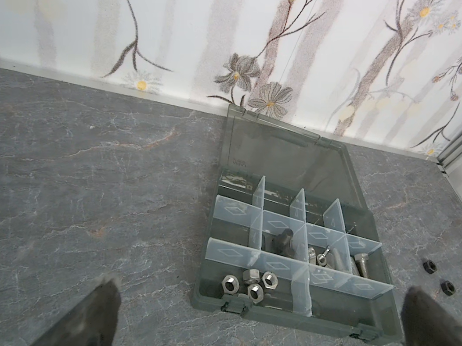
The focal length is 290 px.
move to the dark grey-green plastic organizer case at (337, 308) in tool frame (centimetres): right: 12.0 / down: 34.0 / forward: 22.5
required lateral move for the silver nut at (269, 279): right
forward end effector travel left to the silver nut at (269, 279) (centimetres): 23.2
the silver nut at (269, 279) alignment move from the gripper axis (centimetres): right: 1.8 / down: 28.7
